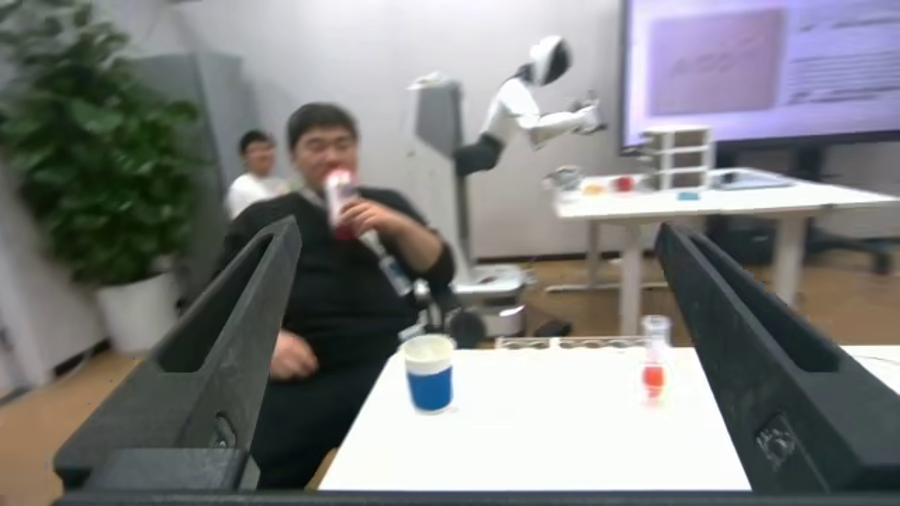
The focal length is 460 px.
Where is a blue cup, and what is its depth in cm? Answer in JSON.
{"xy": [426, 350], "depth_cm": 64.7}
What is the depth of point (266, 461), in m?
0.804
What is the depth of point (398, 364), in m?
0.781
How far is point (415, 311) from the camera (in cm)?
120.8
